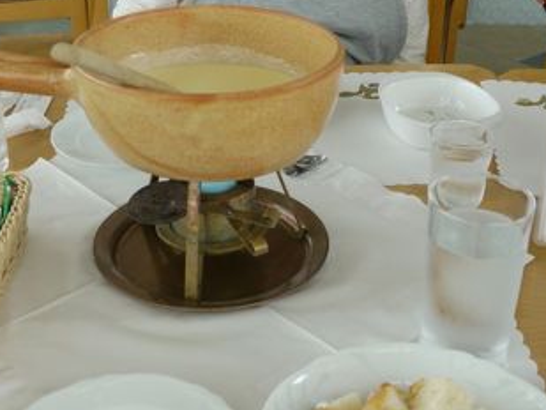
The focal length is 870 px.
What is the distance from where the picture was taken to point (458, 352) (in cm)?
66

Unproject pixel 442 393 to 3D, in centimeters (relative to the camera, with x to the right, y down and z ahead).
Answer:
(12, 13, 60)

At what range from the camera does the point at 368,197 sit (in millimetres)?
977

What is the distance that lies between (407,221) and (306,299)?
0.18m

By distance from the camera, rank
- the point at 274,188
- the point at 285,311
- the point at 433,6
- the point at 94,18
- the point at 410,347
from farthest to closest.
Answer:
the point at 94,18 → the point at 433,6 → the point at 274,188 → the point at 285,311 → the point at 410,347

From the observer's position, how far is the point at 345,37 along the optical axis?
1.63 meters

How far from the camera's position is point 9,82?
0.74 metres

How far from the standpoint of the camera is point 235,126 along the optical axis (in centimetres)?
67

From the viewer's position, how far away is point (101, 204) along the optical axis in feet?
3.13

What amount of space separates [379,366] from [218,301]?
179 mm

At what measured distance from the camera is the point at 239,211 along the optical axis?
84 cm

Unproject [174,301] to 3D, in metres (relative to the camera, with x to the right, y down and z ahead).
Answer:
(-0.09, 0.09, 0.78)

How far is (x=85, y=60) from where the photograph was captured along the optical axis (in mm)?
697

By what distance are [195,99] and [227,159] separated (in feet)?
0.20

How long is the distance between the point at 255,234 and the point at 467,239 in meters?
0.21

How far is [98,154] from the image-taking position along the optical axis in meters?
1.05

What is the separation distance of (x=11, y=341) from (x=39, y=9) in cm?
218

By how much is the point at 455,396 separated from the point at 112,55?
0.44 m

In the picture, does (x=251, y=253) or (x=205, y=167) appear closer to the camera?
(x=205, y=167)

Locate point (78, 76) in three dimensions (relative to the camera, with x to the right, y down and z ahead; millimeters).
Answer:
(-157, -103, 696)

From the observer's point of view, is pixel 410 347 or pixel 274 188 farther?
pixel 274 188

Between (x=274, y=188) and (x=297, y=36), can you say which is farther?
(x=274, y=188)

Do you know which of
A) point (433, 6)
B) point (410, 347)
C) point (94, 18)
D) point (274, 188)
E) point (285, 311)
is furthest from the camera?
point (94, 18)
